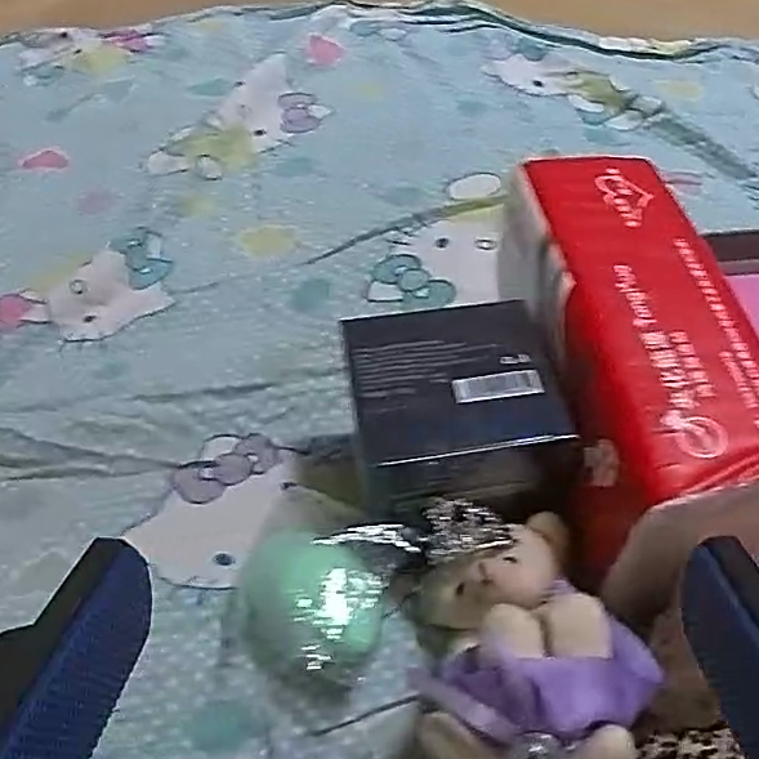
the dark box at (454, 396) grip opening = 7.2 cm
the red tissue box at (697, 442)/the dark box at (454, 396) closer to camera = the red tissue box
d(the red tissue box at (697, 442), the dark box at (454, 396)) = 8.5 cm
